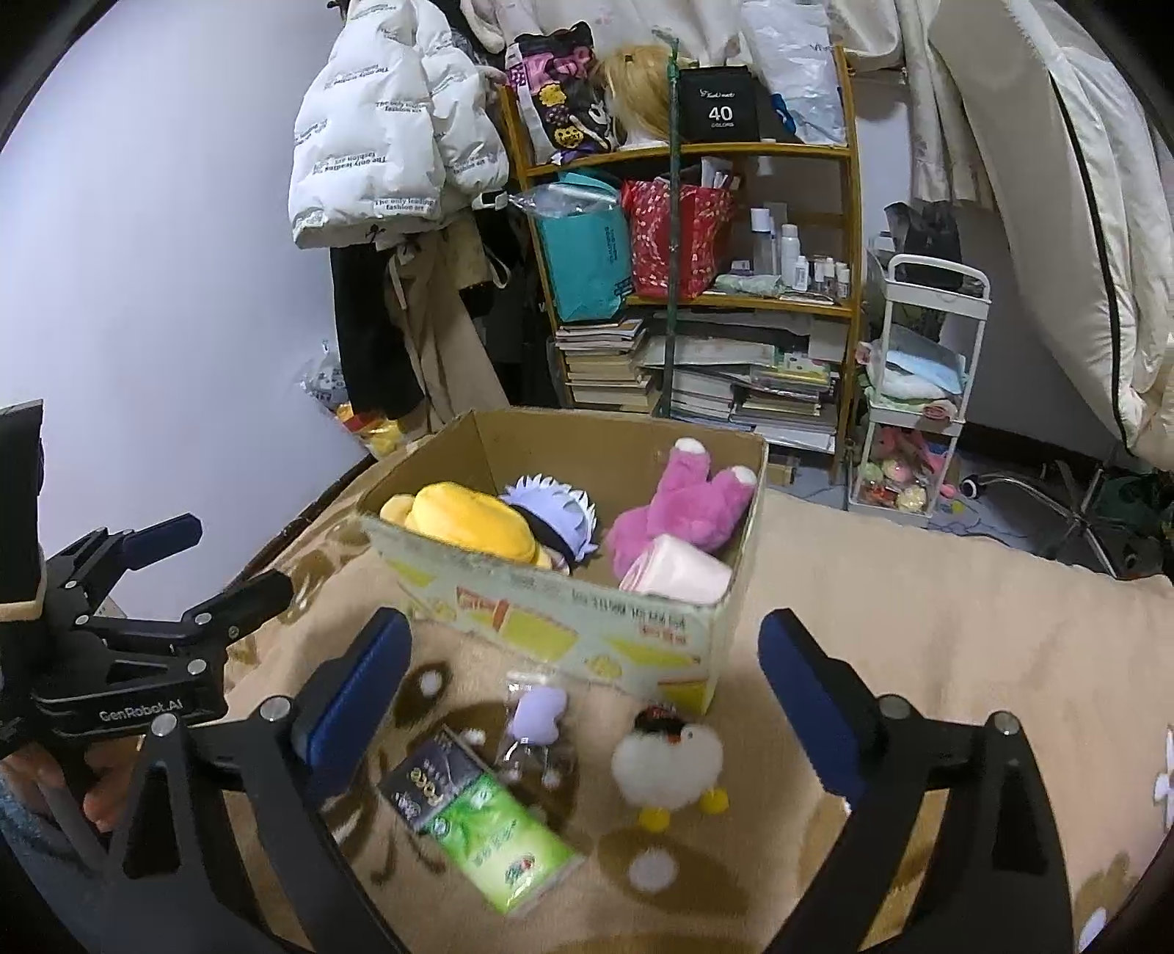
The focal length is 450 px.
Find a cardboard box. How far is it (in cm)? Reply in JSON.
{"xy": [654, 647], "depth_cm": 21.5}
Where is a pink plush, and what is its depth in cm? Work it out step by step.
Position in the image: (695, 508)
Endpoints: (652, 499), (716, 549)
Apparent size = sqrt((716 - 652)^2 + (549 - 499)^2) = 81 px
Physical size: about 5.3 cm
Distance from the camera = focal length * physical size / apparent size = 450 * 5.3 / 81 = 29.4 cm
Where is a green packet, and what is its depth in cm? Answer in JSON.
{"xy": [450, 800], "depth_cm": 20.6}
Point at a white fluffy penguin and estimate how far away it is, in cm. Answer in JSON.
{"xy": [666, 766], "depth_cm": 19.6}
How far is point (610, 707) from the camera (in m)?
0.263
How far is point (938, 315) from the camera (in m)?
0.698
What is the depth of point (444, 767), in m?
0.225
